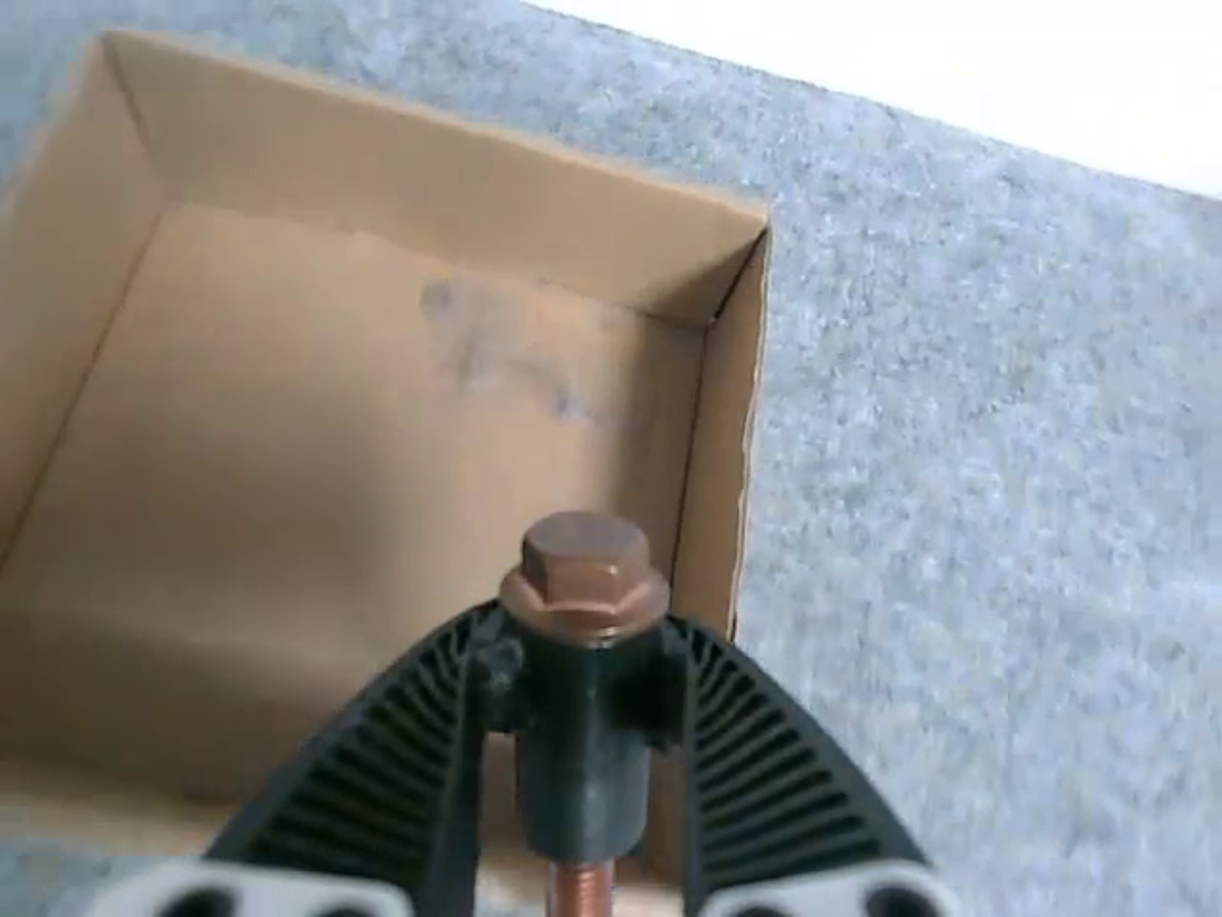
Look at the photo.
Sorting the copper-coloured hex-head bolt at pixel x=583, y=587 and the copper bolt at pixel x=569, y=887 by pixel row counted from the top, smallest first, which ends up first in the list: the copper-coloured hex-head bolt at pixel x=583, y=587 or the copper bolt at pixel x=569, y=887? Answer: the copper-coloured hex-head bolt
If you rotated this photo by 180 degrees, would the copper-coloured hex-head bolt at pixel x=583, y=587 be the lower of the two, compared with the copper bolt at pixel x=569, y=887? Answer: yes
